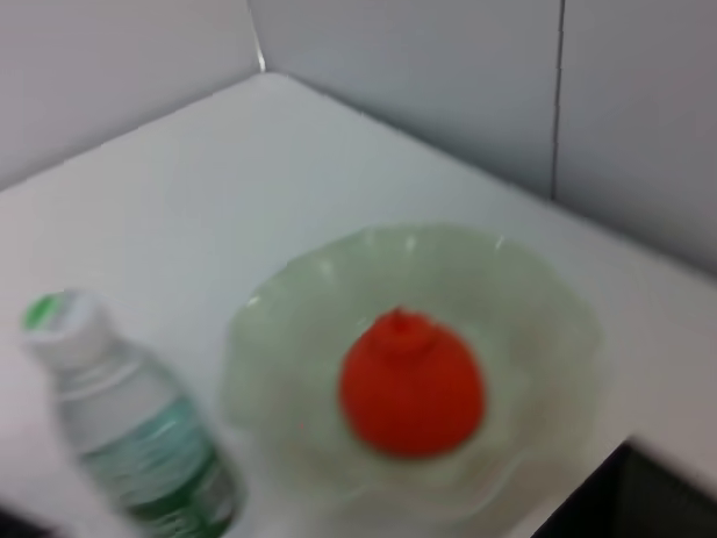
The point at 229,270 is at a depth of 55.9 centimeters.
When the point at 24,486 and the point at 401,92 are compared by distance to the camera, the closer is the point at 24,486.
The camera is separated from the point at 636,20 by 44.3 centimeters.
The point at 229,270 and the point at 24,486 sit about 20.8 centimeters from each other.
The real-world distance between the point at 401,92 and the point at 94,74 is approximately 31.0 centimeters.
